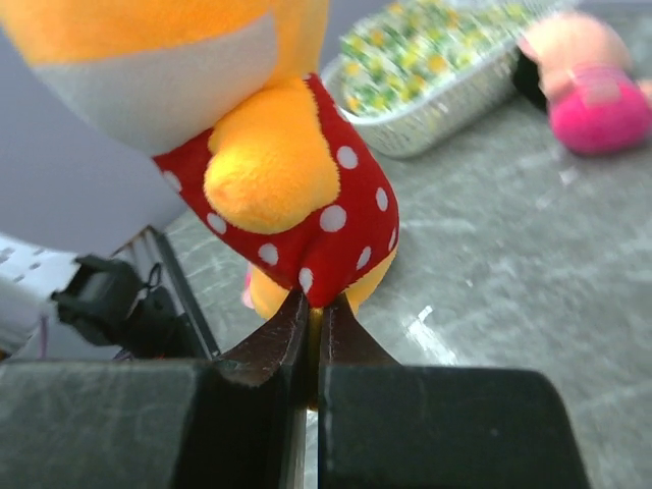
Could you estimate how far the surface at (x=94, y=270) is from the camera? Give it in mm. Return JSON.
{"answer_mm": 446}
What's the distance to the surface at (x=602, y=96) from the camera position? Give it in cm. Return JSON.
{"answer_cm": 38}
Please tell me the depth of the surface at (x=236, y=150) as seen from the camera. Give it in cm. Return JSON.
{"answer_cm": 9}
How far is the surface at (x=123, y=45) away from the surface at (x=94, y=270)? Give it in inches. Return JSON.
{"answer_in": 17}
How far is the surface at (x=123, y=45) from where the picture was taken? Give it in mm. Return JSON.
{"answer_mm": 84}
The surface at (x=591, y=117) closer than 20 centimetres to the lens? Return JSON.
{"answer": false}
